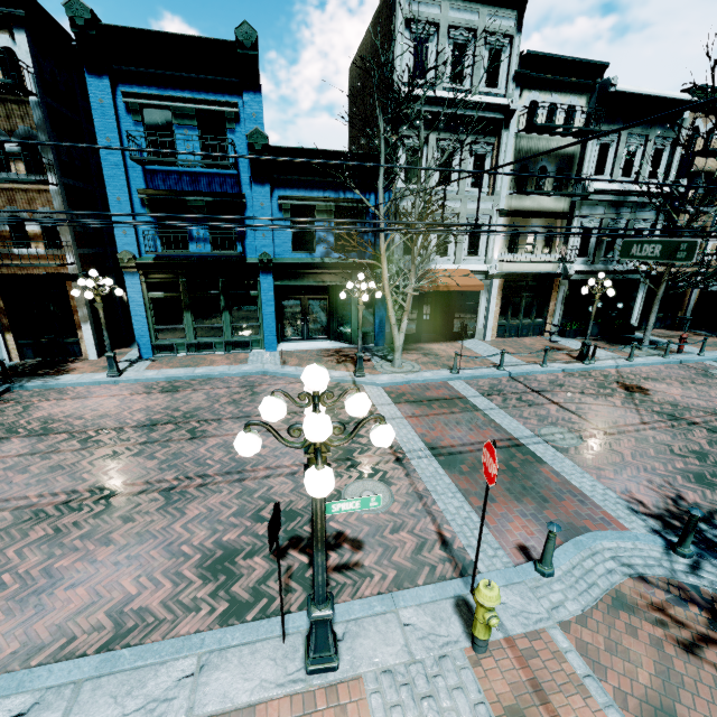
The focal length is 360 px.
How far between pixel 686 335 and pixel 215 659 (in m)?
20.9

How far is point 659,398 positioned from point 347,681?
13237 millimetres

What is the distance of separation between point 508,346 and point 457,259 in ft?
16.0

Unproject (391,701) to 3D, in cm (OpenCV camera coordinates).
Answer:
(36, 373, 389)

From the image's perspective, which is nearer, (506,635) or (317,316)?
(506,635)

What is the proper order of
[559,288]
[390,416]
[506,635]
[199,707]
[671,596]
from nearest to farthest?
[199,707] → [506,635] → [671,596] → [390,416] → [559,288]

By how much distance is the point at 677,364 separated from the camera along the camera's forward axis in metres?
15.6

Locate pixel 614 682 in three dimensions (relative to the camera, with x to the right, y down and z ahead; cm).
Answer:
(294, 373, 412)

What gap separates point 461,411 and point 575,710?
7376 millimetres

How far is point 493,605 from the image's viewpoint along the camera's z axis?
4.07 meters

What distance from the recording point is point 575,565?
222 inches

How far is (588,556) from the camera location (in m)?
5.86

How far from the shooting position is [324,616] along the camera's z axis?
12.9 feet

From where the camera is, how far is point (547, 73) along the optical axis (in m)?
15.4

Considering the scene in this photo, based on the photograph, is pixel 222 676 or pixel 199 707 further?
pixel 222 676

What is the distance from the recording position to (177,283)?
14438mm

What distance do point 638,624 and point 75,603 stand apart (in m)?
7.70

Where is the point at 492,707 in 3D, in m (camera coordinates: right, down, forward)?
(1.45, 3.78, 3.88)

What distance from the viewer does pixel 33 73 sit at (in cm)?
1157

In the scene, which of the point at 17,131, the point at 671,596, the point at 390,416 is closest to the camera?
the point at 671,596

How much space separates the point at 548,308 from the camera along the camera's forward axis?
1881 centimetres

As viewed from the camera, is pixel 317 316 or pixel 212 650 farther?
pixel 317 316

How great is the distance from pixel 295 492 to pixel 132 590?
9.71ft
